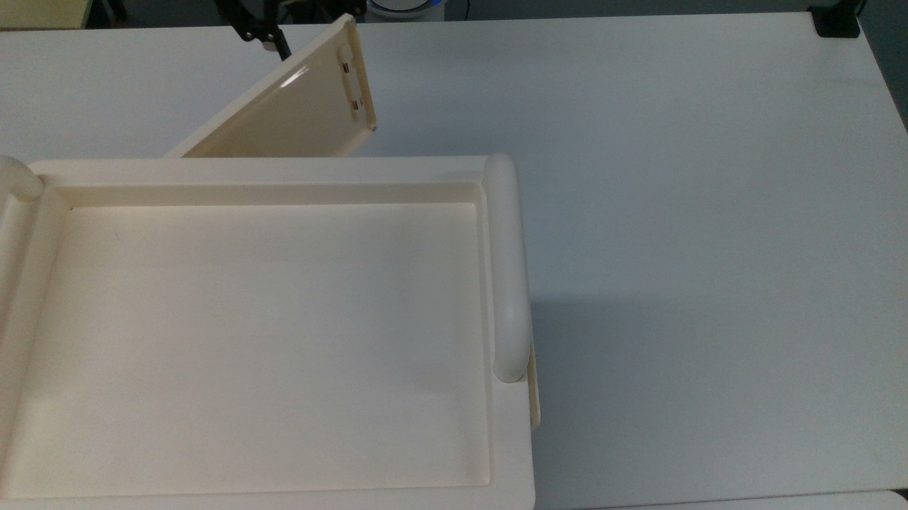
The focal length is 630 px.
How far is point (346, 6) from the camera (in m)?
0.59
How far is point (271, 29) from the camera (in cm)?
58.4
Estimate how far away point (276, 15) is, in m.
0.57
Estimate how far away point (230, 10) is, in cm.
56.6
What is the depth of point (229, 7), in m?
0.56
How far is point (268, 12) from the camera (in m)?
0.57
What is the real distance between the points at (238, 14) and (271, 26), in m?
0.03
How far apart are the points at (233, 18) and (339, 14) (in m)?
0.10
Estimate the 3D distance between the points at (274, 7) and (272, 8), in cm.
0.2
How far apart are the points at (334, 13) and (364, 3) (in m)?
0.03
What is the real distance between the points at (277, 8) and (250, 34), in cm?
3.9
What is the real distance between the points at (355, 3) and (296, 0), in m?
0.05
